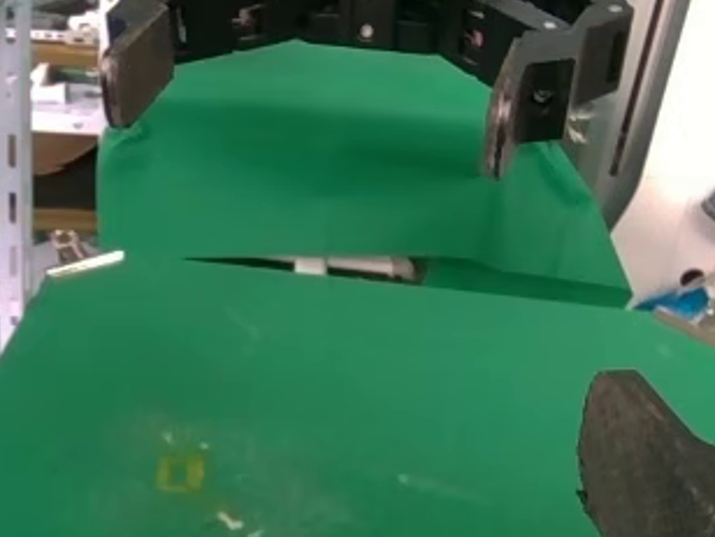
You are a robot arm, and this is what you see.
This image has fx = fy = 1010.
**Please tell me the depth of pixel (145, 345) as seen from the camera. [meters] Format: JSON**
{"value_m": 0.80}

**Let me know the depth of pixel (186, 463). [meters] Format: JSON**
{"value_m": 0.68}

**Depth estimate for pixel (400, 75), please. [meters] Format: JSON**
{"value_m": 1.53}

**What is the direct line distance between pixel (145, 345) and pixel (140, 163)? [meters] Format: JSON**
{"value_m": 0.66}

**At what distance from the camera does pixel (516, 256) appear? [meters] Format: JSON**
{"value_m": 1.46}

